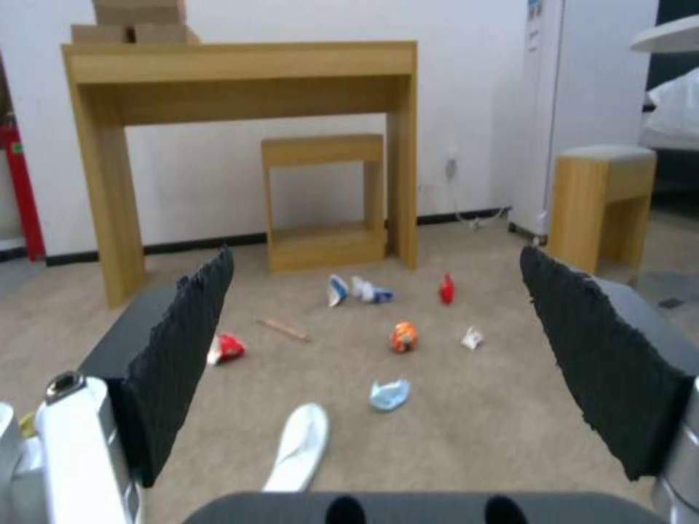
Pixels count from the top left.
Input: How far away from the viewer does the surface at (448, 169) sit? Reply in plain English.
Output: 2.33 m.
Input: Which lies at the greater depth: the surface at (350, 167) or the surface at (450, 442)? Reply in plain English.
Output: That's the surface at (350, 167).
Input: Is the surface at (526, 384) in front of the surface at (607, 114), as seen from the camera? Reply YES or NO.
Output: YES
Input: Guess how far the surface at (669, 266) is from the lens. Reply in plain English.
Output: Roughly 1.66 m.
